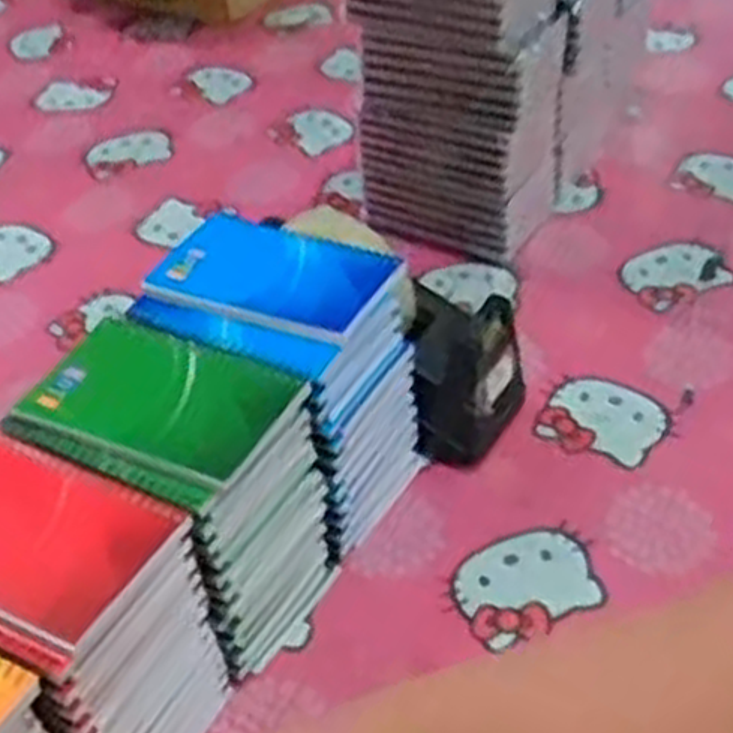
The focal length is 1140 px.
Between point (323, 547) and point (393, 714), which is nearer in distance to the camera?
point (393, 714)

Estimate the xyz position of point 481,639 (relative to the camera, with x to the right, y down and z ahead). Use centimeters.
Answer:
(6.3, 14.8, 62.7)

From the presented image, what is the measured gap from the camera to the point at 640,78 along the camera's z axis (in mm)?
1063

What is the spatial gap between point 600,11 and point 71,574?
0.62 meters

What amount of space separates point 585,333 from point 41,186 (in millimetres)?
518

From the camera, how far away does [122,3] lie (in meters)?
1.26

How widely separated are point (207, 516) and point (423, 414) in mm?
210

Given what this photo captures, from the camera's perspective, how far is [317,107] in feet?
3.65

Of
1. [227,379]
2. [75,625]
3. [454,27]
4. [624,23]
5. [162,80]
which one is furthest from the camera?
[162,80]

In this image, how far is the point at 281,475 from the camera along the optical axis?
582 millimetres

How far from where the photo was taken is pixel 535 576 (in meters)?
0.66

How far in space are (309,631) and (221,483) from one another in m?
0.14

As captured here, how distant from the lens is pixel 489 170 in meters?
0.84

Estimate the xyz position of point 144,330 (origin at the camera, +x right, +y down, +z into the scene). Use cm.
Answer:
(-12.1, -2.0, 62.4)

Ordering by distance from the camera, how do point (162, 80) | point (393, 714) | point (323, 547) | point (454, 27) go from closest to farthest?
point (393, 714), point (323, 547), point (454, 27), point (162, 80)

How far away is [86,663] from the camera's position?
48.3cm

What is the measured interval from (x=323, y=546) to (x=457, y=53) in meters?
0.36

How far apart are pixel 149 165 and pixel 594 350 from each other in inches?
18.68

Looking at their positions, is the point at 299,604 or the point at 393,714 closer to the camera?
the point at 393,714

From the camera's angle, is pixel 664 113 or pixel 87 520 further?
pixel 664 113

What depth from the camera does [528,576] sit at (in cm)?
65.6

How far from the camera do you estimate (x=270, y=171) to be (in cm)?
101.4

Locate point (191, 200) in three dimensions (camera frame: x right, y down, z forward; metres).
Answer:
(-0.153, -0.145, 0.994)
